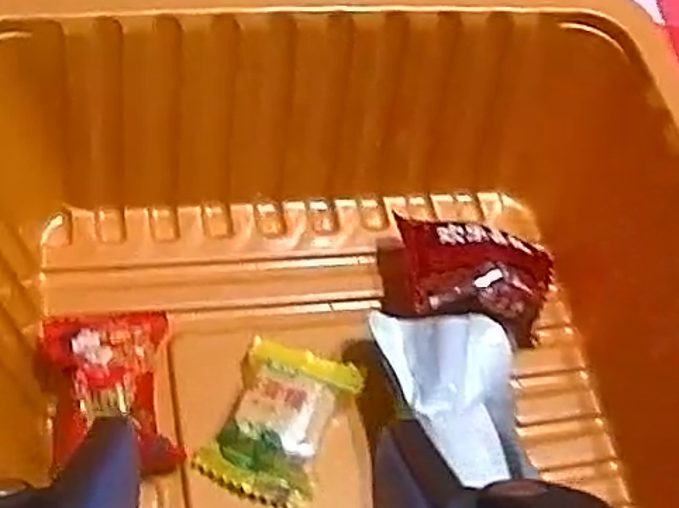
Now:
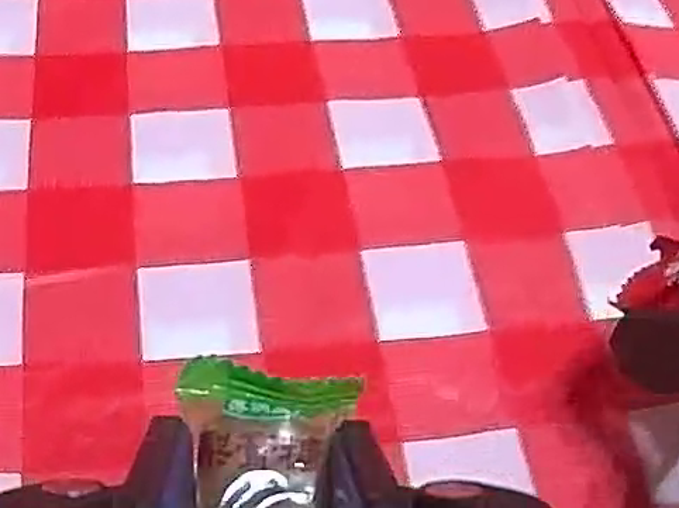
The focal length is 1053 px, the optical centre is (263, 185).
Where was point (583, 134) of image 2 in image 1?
out of view
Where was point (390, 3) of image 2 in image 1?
out of view
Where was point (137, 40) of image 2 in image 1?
out of view
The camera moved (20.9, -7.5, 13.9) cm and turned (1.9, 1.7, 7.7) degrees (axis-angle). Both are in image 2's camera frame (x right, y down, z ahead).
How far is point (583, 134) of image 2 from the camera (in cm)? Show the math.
Same point in image 1: out of view, so can't triangulate
Estimated depth ≈ 29.8 cm
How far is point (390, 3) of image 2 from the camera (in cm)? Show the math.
Same point in image 1: out of view, so can't triangulate
Estimated depth ≈ 33.9 cm
